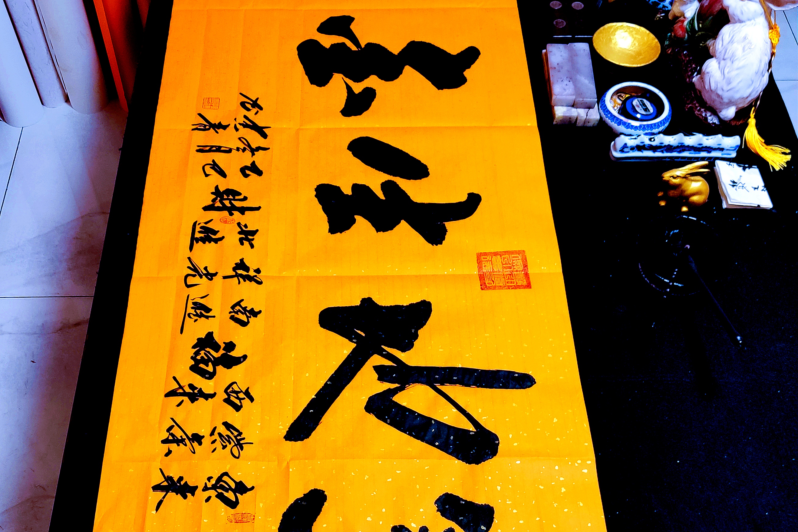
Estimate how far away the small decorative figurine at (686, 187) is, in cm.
153.4
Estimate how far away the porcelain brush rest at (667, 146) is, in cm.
162.0
